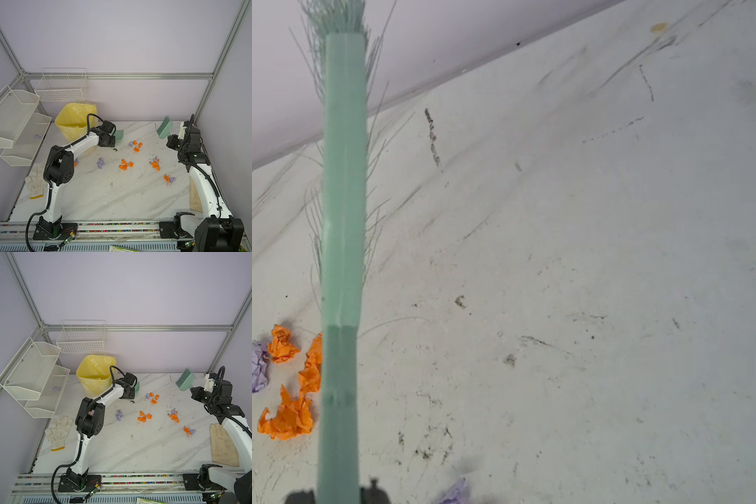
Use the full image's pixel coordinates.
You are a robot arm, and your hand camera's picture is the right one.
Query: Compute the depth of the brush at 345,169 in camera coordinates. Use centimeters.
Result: Around 9.6 cm.
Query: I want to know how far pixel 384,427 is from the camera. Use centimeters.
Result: Around 34.7 cm.
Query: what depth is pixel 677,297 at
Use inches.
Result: Around 14.2 in.
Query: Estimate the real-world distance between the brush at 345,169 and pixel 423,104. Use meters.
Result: Around 0.403 m.
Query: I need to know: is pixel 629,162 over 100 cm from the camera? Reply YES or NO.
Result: NO.
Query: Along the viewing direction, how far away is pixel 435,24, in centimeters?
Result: Around 46.2 cm.
